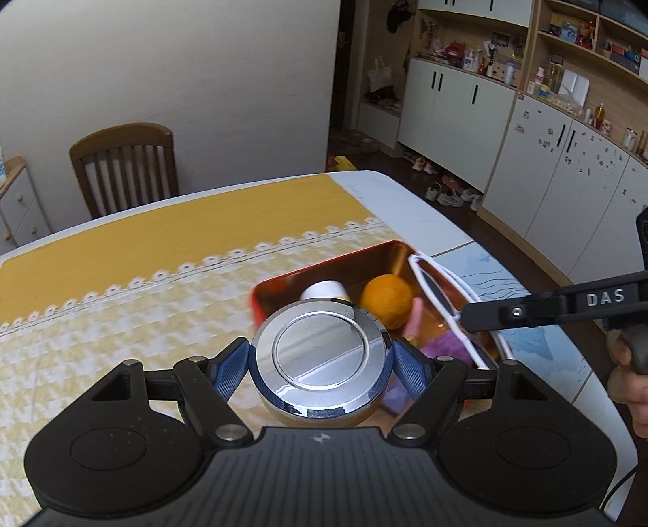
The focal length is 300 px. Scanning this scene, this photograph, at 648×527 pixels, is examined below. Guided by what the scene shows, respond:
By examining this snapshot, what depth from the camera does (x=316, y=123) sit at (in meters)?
1.219

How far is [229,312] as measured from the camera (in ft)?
1.049

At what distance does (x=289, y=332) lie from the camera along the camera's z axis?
0.154 m

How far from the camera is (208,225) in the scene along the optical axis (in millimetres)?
429

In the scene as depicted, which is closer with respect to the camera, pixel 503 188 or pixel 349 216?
pixel 349 216

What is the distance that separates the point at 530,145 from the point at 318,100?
1.329 m

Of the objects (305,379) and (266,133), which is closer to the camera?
(305,379)

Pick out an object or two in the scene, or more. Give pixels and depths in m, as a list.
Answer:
- orange ball (387, 300): 0.277 m
- wooden chair (126, 166): 0.880 m
- pink stick (415, 320): 0.301 m
- red tray (308, 272): 0.294 m
- mirrored lid (320, 357): 0.142 m
- yellow checked cloth (122, 308): 0.304 m

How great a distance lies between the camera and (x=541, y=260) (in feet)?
5.248

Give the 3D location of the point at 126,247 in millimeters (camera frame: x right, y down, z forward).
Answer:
(-286, -35, 380)

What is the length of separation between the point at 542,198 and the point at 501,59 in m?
1.102

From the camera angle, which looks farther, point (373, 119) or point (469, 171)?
point (373, 119)

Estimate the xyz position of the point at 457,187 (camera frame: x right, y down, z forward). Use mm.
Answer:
(1049, -643, 2106)

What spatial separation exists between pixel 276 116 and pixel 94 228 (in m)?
0.920

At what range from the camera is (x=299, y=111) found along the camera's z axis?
1.144m

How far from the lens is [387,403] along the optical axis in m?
0.239

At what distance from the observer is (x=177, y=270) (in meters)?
0.356

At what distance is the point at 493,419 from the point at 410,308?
0.234 m
